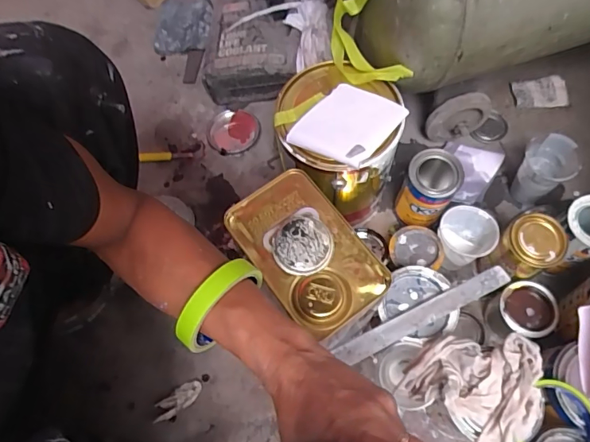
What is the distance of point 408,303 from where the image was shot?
573mm

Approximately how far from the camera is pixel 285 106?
0.59m

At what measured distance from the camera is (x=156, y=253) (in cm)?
38.0

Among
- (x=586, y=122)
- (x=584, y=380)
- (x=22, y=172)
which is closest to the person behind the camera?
(x=22, y=172)

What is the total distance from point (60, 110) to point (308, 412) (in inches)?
11.59

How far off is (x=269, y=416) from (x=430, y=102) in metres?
0.56

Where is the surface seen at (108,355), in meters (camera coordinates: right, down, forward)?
(-0.285, 0.206, 0.679)

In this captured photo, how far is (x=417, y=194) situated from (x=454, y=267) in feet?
0.48

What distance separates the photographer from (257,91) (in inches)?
32.29

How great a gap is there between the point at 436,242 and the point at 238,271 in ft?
1.18

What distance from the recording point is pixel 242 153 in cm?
81.0

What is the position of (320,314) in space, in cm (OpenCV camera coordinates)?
(2.4, 8.9, 42.4)

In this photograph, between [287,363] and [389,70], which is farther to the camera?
[389,70]

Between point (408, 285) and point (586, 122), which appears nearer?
point (408, 285)

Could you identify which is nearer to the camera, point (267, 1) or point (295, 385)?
point (295, 385)

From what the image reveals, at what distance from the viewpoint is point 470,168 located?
761 millimetres

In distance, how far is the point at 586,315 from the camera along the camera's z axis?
0.52 m

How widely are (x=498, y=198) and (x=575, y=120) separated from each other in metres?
0.23

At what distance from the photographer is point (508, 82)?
82.6 centimetres

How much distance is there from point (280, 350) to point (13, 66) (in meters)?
0.30

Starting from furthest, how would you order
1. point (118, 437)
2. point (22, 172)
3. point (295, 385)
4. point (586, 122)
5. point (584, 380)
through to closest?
point (586, 122), point (118, 437), point (584, 380), point (295, 385), point (22, 172)

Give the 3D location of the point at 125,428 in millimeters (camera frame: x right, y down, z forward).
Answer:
(-244, 298, 640)

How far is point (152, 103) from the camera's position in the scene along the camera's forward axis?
88.1cm
